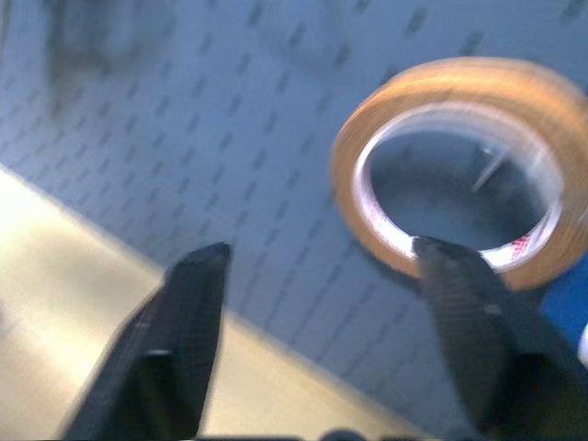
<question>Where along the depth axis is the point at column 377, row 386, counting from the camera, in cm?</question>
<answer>27.9 centimeters</answer>
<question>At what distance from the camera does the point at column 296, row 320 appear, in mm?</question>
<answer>279 millimeters</answer>
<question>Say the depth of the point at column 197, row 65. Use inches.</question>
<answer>7.9 inches</answer>
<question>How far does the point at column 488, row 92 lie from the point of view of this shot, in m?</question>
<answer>0.128 meters</answer>
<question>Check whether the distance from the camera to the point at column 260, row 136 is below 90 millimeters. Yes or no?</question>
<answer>no</answer>
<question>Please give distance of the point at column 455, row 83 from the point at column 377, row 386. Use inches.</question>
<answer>9.2 inches</answer>
